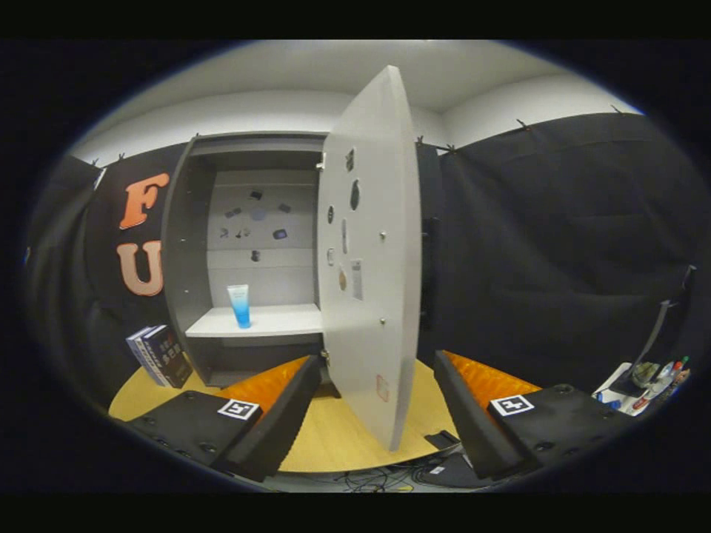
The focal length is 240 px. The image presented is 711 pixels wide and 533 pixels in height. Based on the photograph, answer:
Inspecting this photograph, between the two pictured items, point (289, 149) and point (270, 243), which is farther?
point (270, 243)

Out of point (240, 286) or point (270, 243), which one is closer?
point (240, 286)

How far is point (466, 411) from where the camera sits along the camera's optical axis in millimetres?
74

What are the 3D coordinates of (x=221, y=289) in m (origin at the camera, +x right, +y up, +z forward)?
(-0.456, -0.085, 0.733)

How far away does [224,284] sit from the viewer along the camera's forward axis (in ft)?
2.419

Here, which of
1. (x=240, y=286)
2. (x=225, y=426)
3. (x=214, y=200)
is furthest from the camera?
(x=214, y=200)

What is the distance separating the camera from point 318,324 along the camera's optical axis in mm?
598

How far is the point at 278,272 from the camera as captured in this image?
0.800m

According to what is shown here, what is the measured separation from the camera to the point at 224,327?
1.735 feet

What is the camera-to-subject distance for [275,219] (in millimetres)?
790

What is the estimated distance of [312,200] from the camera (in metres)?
0.825

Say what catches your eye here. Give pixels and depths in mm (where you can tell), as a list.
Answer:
- shelf [266, 322]: 597 mm
- cabinet door [372, 252]
- blue tube [238, 304]: 512 mm

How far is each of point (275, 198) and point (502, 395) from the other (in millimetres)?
856

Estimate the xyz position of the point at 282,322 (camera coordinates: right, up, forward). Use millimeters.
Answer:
(-194, -165, 602)

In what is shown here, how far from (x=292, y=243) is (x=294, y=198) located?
0.183 m

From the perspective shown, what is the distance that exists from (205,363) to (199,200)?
0.537 metres

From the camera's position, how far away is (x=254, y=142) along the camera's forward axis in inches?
19.20

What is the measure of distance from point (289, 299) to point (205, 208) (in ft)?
1.518
